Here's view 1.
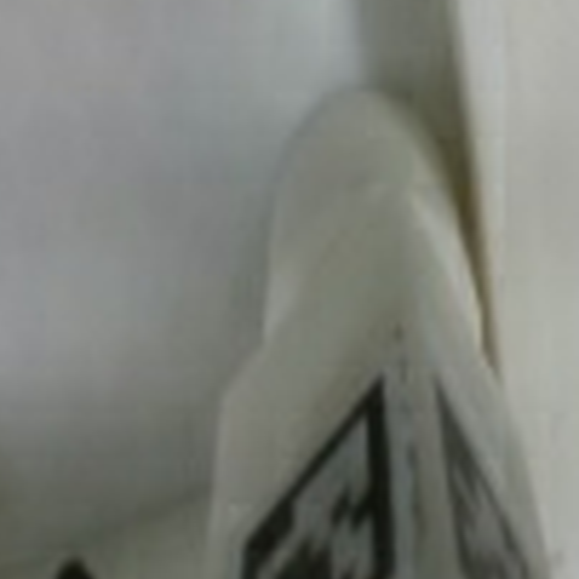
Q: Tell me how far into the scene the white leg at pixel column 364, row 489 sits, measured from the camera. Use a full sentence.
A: From the viewpoint of this photo, the white leg at pixel column 364, row 489 is 94 millimeters away.
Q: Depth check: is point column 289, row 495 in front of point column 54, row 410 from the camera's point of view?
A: Yes
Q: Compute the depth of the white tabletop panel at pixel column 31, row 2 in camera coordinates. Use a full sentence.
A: Measured from the camera, the white tabletop panel at pixel column 31, row 2 is 153 millimeters away.
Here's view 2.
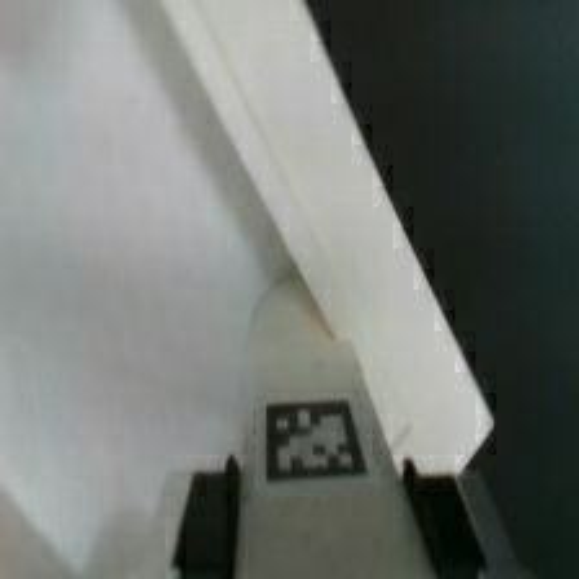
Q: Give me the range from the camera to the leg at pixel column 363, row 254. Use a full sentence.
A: From the lens, the leg at pixel column 363, row 254 is about 119 millimeters away.
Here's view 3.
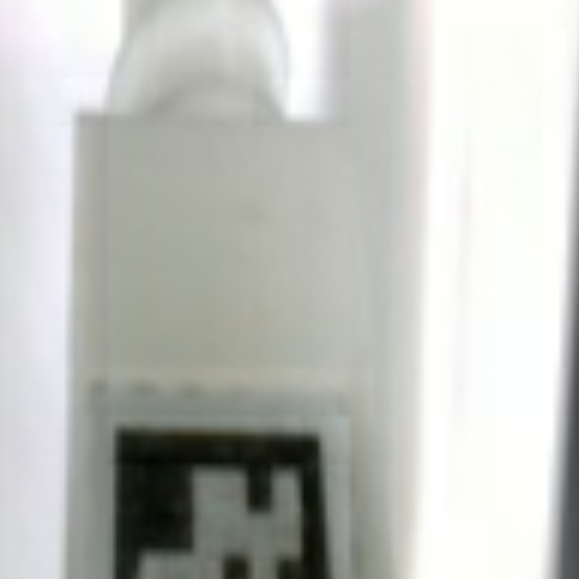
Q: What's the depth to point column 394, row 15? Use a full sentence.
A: In this image, the depth of point column 394, row 15 is roughly 208 millimeters.
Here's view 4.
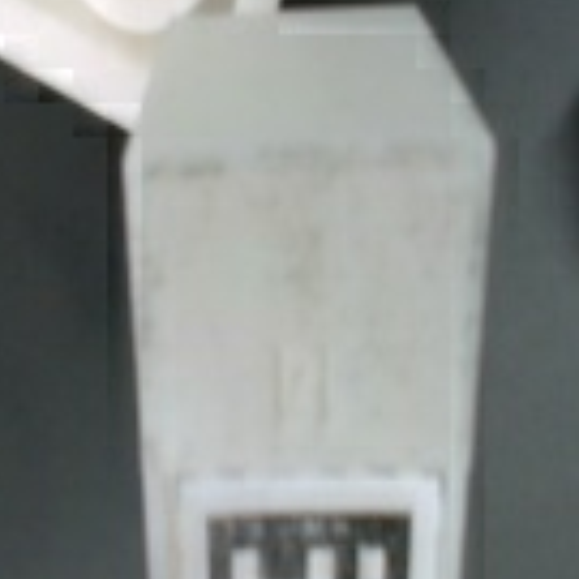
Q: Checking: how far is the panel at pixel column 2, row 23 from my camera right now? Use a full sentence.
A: Judging by eye, the panel at pixel column 2, row 23 is 120 millimeters from the camera.
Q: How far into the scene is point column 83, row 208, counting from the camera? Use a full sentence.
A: Judging by eye, point column 83, row 208 is 149 millimeters from the camera.
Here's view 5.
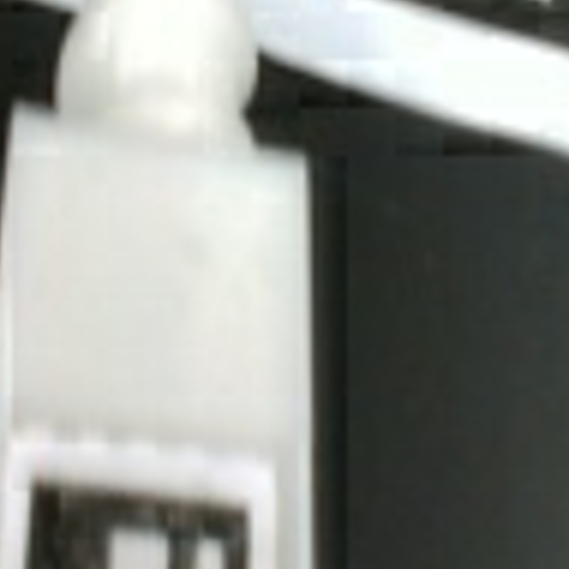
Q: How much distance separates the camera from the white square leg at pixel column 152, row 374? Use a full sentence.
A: Measured from the camera, the white square leg at pixel column 152, row 374 is 88 millimeters away.
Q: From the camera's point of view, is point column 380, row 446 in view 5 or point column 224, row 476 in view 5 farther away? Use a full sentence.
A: Of the pair point column 224, row 476 in view 5 and point column 380, row 446 in view 5, the one farther out is point column 380, row 446 in view 5.
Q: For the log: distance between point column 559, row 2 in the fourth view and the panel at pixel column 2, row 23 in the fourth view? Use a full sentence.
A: The Euclidean distance from point column 559, row 2 in the fourth view to the panel at pixel column 2, row 23 in the fourth view measures 106 millimeters.
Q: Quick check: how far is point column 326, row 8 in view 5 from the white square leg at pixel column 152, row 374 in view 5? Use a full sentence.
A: Going straight from point column 326, row 8 in view 5 to the white square leg at pixel column 152, row 374 in view 5 covers 64 millimeters.
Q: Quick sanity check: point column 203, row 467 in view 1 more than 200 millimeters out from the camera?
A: No
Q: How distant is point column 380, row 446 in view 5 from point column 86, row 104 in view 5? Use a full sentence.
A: Point column 86, row 104 in view 5 and point column 380, row 446 in view 5 sit about 46 millimeters from each other.
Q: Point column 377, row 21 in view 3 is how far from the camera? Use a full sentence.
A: Point column 377, row 21 in view 3 appears at a camera distance of 207 millimeters.
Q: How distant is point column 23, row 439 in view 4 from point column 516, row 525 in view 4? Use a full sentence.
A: Going straight from point column 516, row 525 in view 4 to point column 23, row 439 in view 4 covers 121 millimeters.
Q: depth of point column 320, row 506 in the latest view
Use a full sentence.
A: Looking through the camera, point column 320, row 506 in the latest view is about 120 millimeters away.
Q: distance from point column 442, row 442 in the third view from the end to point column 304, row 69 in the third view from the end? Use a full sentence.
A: The estimated distance from point column 304, row 69 in the third view from the end to point column 442, row 442 in the third view from the end is 53 millimeters.
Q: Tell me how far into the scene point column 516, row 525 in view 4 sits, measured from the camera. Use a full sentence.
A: The distance from the camera to point column 516, row 525 in view 4 is 167 millimeters.
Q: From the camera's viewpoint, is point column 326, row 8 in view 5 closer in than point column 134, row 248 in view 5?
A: No
